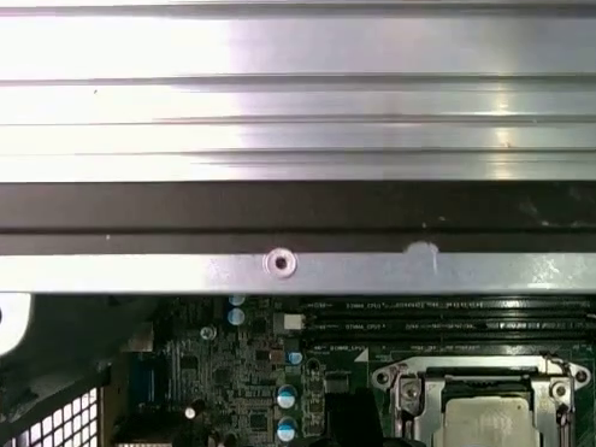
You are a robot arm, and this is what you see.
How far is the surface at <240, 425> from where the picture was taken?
22.4 cm
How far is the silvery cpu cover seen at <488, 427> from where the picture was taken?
21.0 cm
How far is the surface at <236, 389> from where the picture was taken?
22.5 cm
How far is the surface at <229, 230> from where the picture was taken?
7.8 cm
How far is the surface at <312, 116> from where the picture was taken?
25.9 cm
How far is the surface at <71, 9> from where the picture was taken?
26.1 cm
